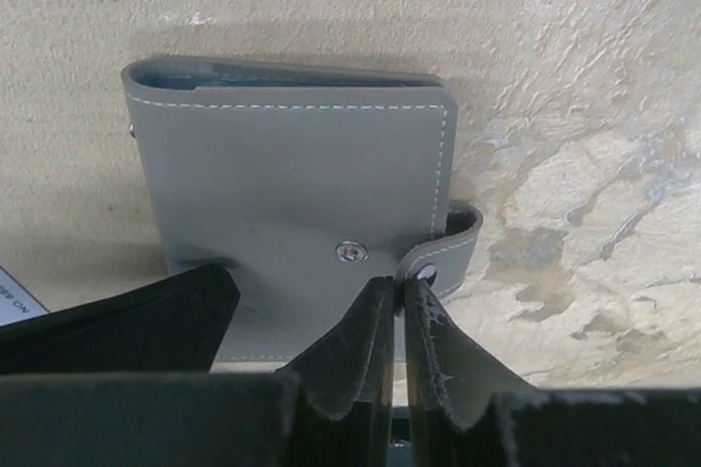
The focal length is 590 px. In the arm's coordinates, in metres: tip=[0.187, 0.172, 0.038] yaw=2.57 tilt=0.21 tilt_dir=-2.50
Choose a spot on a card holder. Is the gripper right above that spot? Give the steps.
Card holder: pixel (294, 154)
Spot straight below the gripper: (396, 249)
Error right in the picture ≈ -0.024 m
Error up in the picture ≈ 0.033 m
Picture right, in the arm's axes = (cos(yaw), sin(yaw)) = (cos(2.57), sin(2.57)) = (-0.841, 0.541)
Picture up, in the arm's axes = (-sin(yaw), cos(yaw)) = (-0.541, -0.841)
Move = error right × picture right + error up × picture up = -0.024 × (-0.841, 0.541) + 0.033 × (-0.541, -0.841) = (0.002, -0.041) m
Goal = tip + move = (0.187, 0.172) + (0.002, -0.041) = (0.189, 0.131) m
Length of the move = √(0.002² + (-0.041)²) = 0.041 m
Lined up (within 0.02 m)? 0.041 ≥ 0.02, so no
